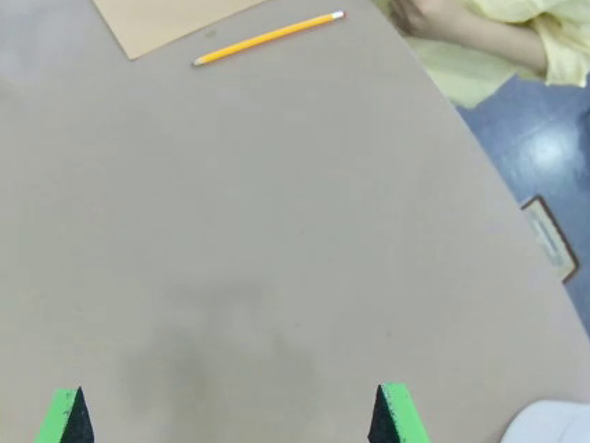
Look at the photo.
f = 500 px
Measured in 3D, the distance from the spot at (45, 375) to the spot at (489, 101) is 1.665 metres.
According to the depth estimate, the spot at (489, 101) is 1.669 metres from the camera.
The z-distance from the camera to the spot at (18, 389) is 0.390 metres.
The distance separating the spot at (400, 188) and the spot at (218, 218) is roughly 0.184 metres.
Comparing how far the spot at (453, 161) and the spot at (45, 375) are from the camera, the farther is the spot at (453, 161).
